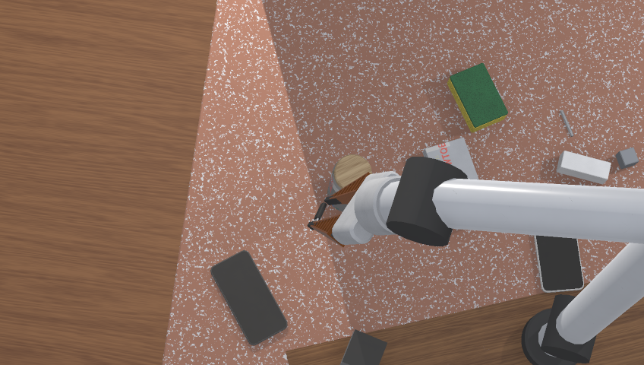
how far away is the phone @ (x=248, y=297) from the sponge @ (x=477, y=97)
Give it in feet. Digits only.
1.7
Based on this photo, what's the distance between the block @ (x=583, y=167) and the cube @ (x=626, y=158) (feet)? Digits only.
0.3
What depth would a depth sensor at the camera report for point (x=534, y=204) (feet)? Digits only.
4.8
